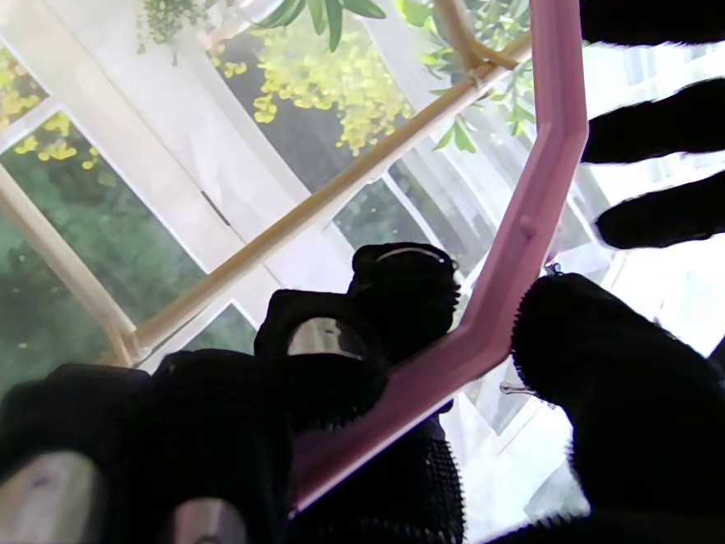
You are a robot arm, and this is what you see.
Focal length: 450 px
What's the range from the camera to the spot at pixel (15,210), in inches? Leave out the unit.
9.1

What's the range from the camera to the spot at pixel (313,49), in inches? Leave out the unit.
17.8

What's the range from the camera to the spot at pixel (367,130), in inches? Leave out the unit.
19.1

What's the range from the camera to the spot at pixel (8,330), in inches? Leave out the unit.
12.9

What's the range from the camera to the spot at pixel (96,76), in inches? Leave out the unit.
13.7

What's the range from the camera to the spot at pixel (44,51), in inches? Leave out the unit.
12.9

